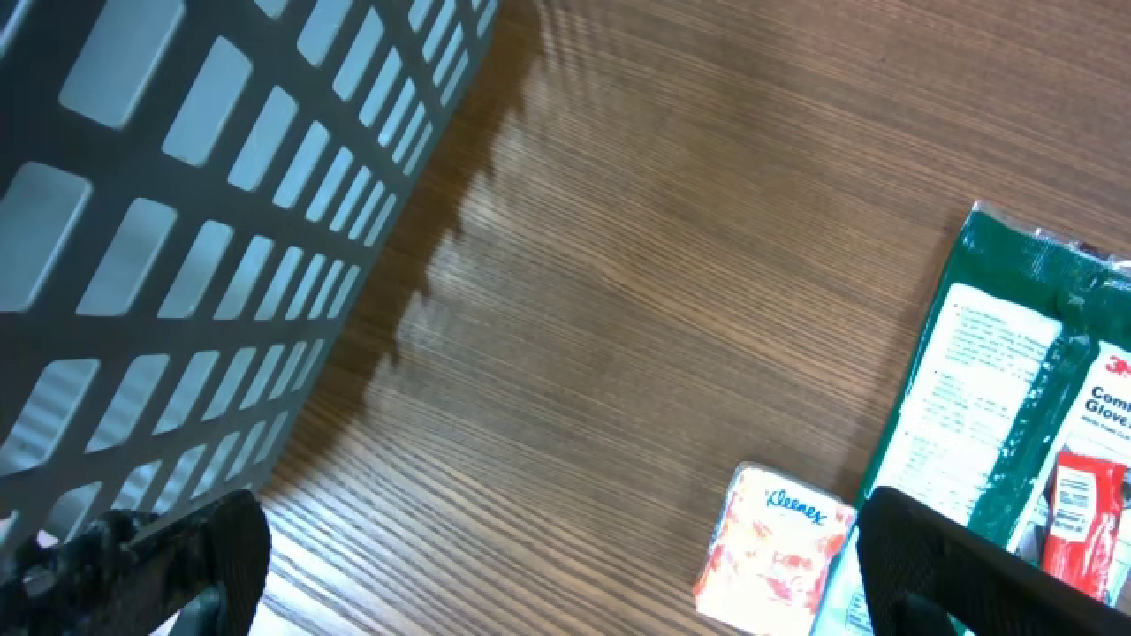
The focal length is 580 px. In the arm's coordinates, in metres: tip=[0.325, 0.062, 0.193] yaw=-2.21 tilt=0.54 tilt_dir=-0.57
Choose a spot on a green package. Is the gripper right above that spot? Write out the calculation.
Green package: pixel (1015, 394)
Going straight down, the gripper lands at: (582, 415)
Error right in the image ≈ 0.211 m
Error up in the image ≈ 0.012 m
Image right, in the arm's axes = (cos(yaw), sin(yaw)) = (cos(-2.21), sin(-2.21)) = (-0.597, -0.803)
Image up, in the arm's axes = (-sin(yaw), cos(yaw)) = (0.803, -0.597)
Move = error right × image right + error up × image up = 0.211 × (-0.597, -0.803) + 0.012 × (0.803, -0.597) = (-0.116, -0.177) m
Goal = tip + move = (0.325, 0.062) + (-0.116, -0.177) = (0.209, -0.115) m
Distance to move = √((-0.116)² + (-0.177)²) = 0.212 m
Lined up (within 0.02 m)? 0.212 ≥ 0.02, so no
